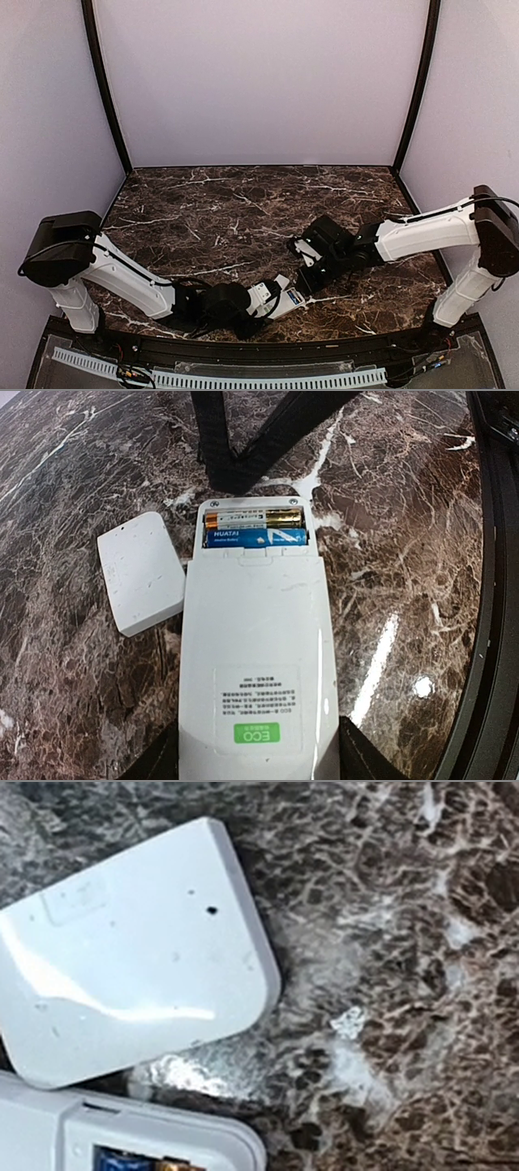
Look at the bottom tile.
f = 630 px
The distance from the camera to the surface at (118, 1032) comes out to 4.3 inches.
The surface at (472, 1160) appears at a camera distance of 4.3 inches.
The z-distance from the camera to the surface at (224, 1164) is 4.1 inches.
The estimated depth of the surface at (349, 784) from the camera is 4.1 inches.
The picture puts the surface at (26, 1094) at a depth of 4.4 inches.
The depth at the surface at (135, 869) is 4.1 inches.
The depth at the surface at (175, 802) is 4.4 inches.
